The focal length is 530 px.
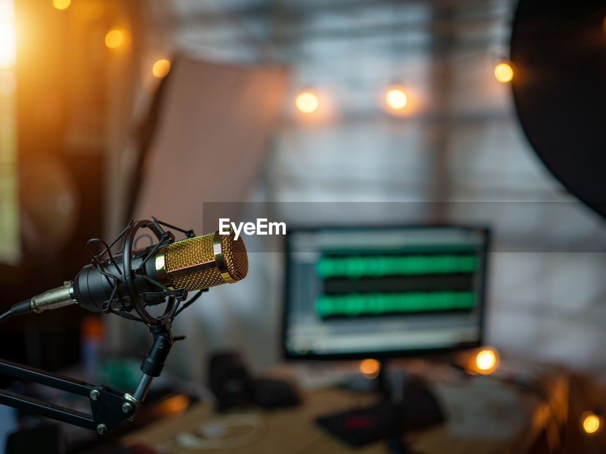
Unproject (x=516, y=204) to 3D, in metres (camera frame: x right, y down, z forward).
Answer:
(0.66, -0.07, 1.61)

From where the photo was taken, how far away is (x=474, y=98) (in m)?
1.64

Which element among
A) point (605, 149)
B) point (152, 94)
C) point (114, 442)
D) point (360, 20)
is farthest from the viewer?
point (360, 20)

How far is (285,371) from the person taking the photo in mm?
1493

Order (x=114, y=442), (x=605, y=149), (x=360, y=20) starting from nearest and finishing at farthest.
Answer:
(x=605, y=149)
(x=114, y=442)
(x=360, y=20)

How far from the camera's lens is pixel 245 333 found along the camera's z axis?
207 cm

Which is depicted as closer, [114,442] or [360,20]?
[114,442]

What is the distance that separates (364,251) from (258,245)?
738 mm

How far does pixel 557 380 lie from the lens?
1455 millimetres

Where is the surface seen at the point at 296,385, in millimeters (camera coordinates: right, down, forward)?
(-17, 422, 1398)

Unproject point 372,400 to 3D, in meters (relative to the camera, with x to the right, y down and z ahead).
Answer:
(0.18, 0.44, 1.34)

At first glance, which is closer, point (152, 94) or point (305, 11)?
point (152, 94)

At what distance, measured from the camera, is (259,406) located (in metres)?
1.27

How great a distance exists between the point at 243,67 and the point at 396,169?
60cm

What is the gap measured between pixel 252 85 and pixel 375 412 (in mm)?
997

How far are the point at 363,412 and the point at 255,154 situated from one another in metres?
0.89

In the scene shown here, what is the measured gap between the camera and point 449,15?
1633 mm

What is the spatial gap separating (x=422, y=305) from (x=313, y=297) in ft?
0.93

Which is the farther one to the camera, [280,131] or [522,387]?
[280,131]

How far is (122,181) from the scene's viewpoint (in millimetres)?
1787

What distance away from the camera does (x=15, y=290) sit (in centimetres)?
212

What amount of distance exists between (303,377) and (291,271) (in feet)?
1.27

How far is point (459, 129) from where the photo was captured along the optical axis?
168 centimetres
